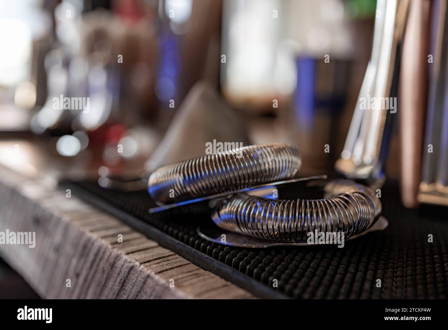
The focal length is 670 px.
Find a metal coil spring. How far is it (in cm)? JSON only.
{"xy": [300, 213], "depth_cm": 33.9}
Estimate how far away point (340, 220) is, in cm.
34.0
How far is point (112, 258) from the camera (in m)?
0.352
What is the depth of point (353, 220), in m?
0.342
